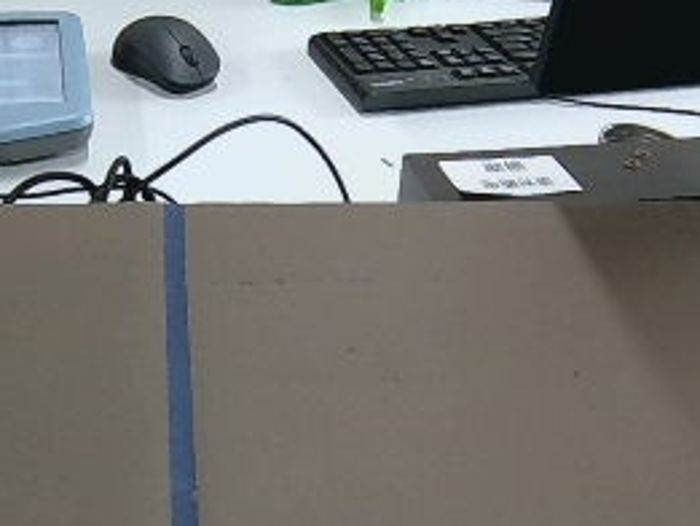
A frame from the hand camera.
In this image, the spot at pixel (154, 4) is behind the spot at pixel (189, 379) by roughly 668mm.
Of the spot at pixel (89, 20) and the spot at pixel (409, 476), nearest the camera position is the spot at pixel (409, 476).
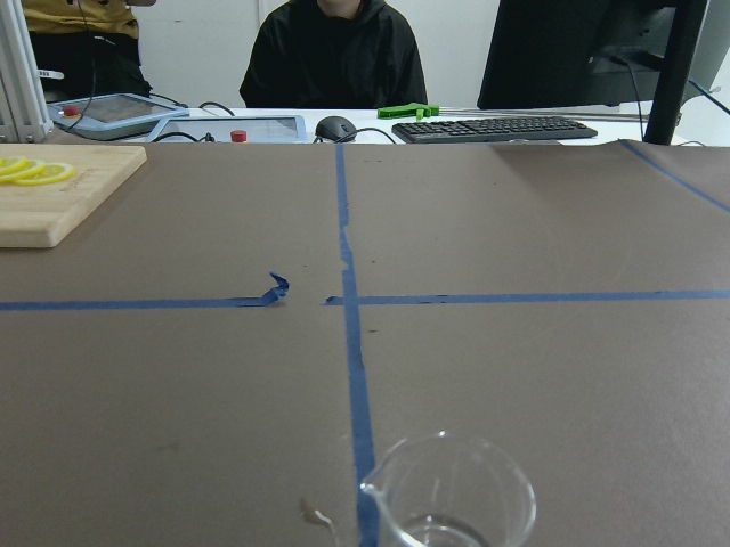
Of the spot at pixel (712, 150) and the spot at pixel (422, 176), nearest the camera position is the spot at pixel (422, 176).
